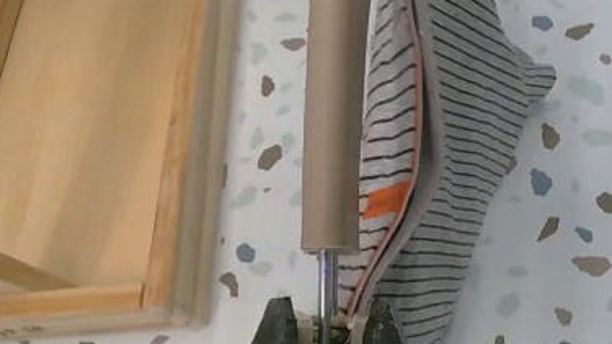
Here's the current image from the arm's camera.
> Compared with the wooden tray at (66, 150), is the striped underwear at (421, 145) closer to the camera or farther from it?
closer
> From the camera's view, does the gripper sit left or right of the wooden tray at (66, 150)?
right
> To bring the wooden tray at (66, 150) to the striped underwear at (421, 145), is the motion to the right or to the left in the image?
right
